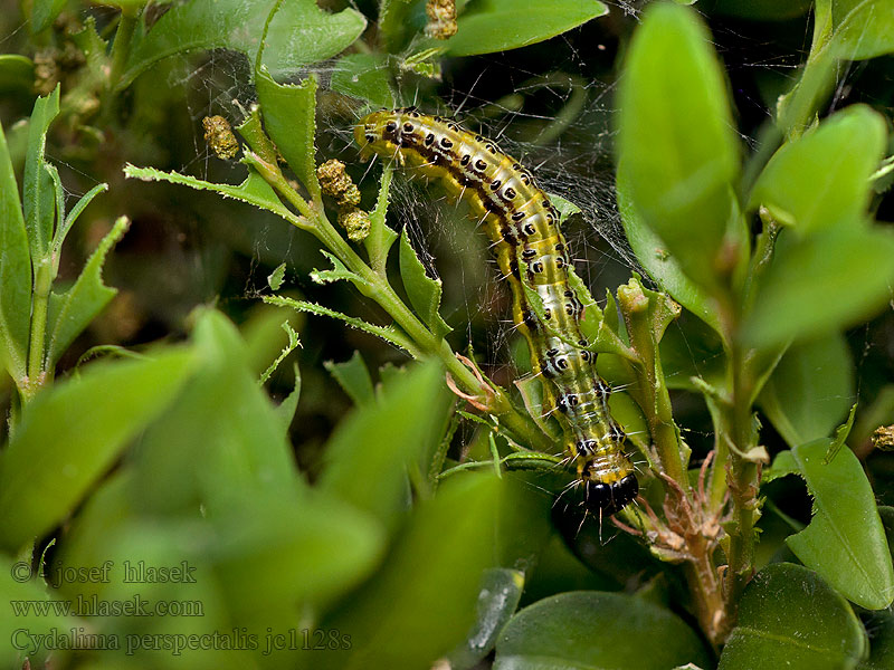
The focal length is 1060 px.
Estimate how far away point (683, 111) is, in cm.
5.4
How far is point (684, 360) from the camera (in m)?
0.095
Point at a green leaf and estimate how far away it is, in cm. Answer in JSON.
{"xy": [215, 434], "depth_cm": 5.5}
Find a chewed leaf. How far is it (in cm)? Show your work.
Pixel: (40, 178)
Edge pixels: (36, 258), (43, 97)
Size in pixels = √((43 − 36)² + (258 − 97)²) = 161 px
Real size ≈ 1.2 cm
Distance from the camera = focal length × real size / size in pixels = 1060 × 1.2 / 161 = 7.9 cm
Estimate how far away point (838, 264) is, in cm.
5.3
